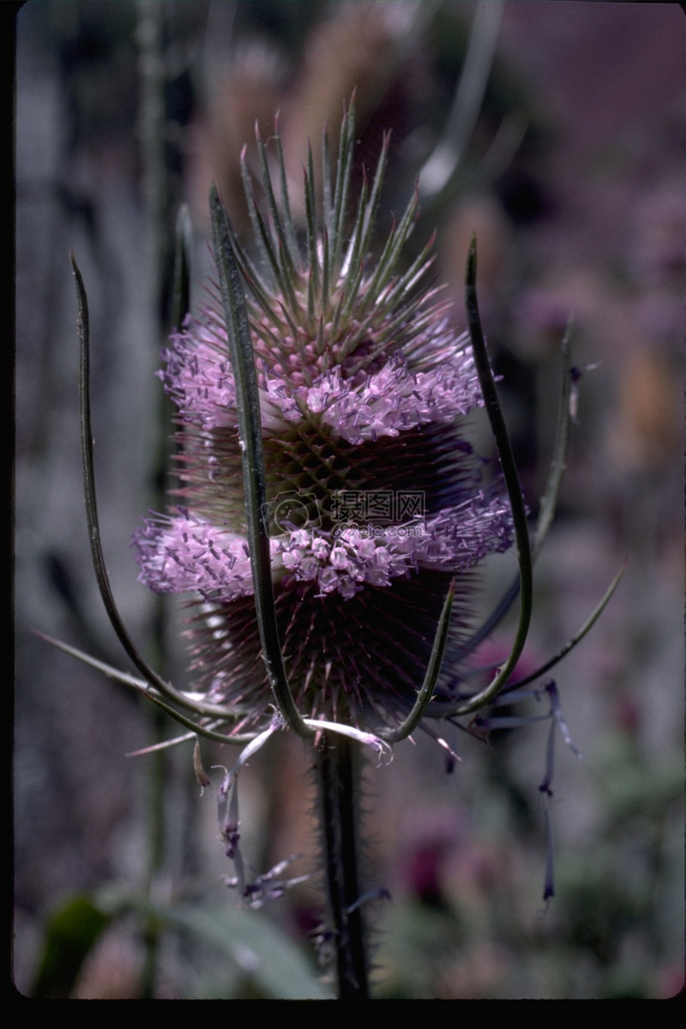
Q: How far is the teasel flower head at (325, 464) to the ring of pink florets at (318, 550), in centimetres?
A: roughly 1.1 centimetres
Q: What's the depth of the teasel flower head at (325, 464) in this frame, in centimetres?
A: roughly 12.1 centimetres
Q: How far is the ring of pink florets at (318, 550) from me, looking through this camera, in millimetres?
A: roughly 116 millimetres
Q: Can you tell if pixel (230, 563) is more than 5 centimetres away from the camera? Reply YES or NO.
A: YES
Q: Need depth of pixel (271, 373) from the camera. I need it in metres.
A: roughly 0.117 metres
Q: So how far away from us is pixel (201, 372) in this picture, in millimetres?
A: roughly 120 millimetres
